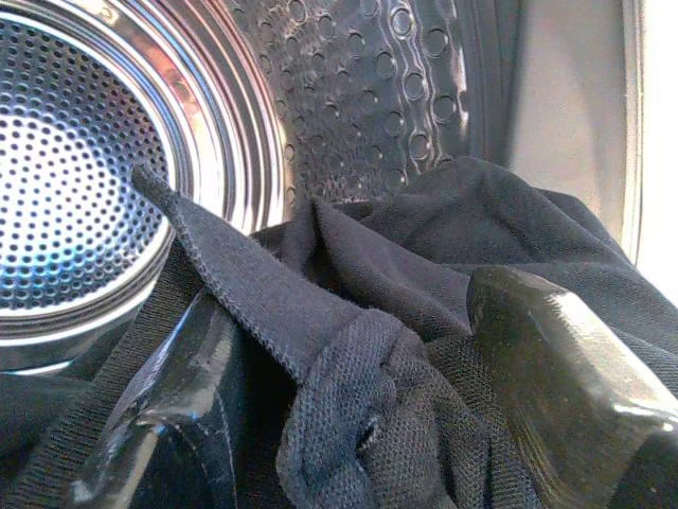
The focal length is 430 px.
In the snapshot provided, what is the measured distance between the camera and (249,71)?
0.555 m

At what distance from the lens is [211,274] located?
0.232ft

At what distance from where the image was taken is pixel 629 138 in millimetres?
202

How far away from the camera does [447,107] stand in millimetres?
359

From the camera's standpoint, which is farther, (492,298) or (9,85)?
(9,85)

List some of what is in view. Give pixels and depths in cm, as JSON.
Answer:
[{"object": "washer drum", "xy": [74, 158], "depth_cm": 53.1}]

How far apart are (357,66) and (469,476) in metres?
0.417

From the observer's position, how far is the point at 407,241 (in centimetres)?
15.4

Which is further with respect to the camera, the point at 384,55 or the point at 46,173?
the point at 46,173

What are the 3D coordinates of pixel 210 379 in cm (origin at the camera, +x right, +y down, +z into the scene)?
(-1.8, 1.7, 5.8)

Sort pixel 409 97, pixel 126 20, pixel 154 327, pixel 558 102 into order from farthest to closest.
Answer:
pixel 126 20, pixel 409 97, pixel 558 102, pixel 154 327

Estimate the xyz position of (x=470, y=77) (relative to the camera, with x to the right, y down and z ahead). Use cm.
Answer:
(9.6, -13.2, 32.2)

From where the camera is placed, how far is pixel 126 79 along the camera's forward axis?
0.545 metres

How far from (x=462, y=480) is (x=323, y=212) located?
0.264ft

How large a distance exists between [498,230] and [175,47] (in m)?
0.538

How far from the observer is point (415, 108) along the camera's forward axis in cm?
38.9

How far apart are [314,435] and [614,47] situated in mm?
235

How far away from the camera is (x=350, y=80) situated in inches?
17.45
